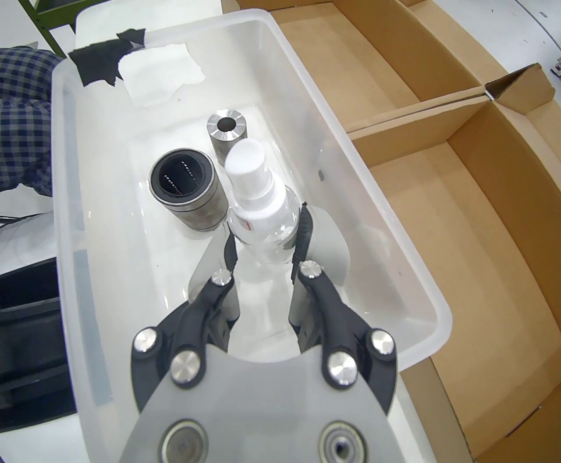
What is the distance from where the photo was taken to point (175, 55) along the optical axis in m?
0.181

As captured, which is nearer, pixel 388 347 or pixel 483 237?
pixel 388 347

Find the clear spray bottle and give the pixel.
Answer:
(258, 205)

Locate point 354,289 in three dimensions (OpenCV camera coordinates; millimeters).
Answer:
(75, 62, 193)

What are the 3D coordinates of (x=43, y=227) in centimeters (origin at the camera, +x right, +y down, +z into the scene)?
(-51.8, 1.0, 43.7)

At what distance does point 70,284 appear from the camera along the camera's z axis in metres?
0.111

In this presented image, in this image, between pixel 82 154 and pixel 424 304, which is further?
pixel 82 154

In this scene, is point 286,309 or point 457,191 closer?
point 286,309

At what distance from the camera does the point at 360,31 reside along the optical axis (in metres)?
0.321

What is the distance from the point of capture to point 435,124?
20.9cm

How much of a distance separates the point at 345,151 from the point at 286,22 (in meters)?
0.339

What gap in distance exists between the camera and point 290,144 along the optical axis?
219 mm

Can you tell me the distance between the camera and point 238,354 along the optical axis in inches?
7.26

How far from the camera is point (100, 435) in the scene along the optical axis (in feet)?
0.284

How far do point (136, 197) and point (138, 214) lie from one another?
0.021 m

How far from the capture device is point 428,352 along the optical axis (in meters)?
0.103

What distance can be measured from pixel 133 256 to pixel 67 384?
552mm

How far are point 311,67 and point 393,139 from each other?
17.8 cm
